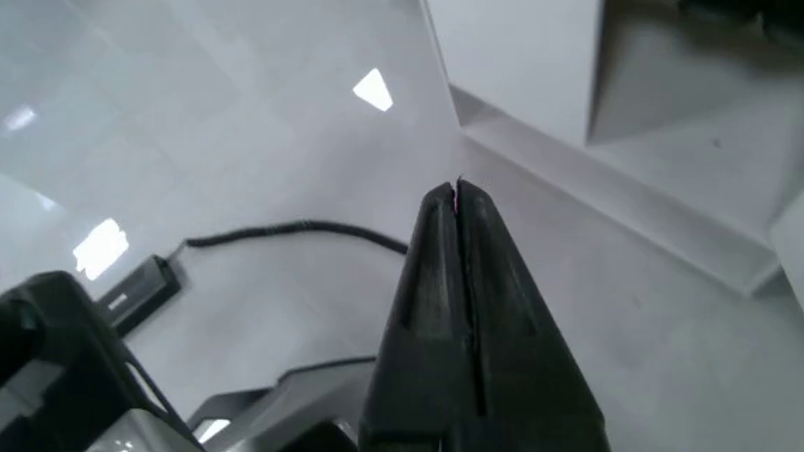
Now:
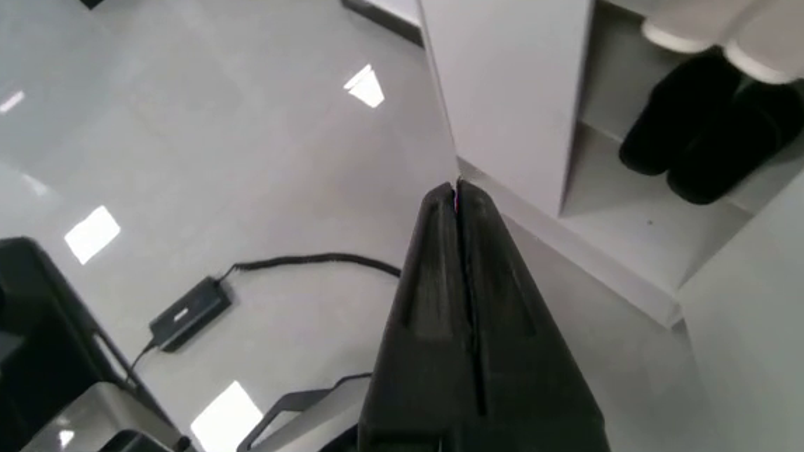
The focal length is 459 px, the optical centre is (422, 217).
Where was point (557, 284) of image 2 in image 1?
[588, 242]
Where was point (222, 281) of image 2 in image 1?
[171, 261]
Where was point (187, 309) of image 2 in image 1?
[125, 296]
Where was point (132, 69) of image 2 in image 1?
[96, 41]
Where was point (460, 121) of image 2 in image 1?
[456, 24]
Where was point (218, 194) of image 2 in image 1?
[177, 163]
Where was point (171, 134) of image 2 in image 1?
[131, 102]
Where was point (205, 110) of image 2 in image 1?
[170, 75]
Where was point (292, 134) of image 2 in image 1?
[264, 92]
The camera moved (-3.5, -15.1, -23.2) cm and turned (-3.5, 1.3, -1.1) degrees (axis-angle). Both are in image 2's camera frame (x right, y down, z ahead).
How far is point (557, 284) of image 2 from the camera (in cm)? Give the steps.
Match in image 1: (588, 242)
Lens distortion: small
Without the rotation = (588, 242) rotated by (3.5, -1.3, 1.1) degrees = (576, 217)
Disparity in y = 217 − 284 = -67 px
Pixels from centre = 217 − 217 = 0 px
Depth = (focal length × move down − pixels from centre × move ahead) / disparity = (459 × (-15.1) − 0 × (-23.2)) / (-67) = (-6930.9 − 0) / (-67) = -6930.9 / (-67) = 103.4 cm
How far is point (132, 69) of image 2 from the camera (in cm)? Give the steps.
Match in image 1: (96, 41)
Lens distortion: small
Without the rotation = (96, 41) rotated by (3.5, -1.3, 1.1) degrees = (75, -2)
Disparity in y = -2 − 69 = -71 px
Pixels from centre = -2 − 217 = -219 px
Depth = (focal length × move down − pixels from centre × move ahead) / disparity = (459 × (-15.1) − (-219) × (-23.2)) / (-71) = (-6930.9 − 5080.8) / (-71) = -12011.7 / (-71) = 169.2 cm
